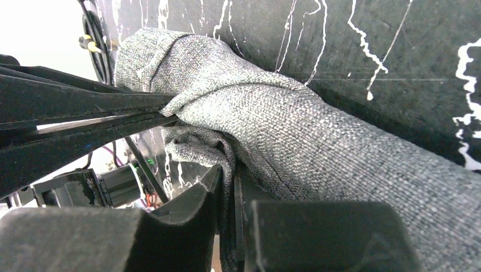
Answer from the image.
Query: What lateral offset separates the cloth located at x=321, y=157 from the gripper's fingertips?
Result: right: 3.2 centimetres
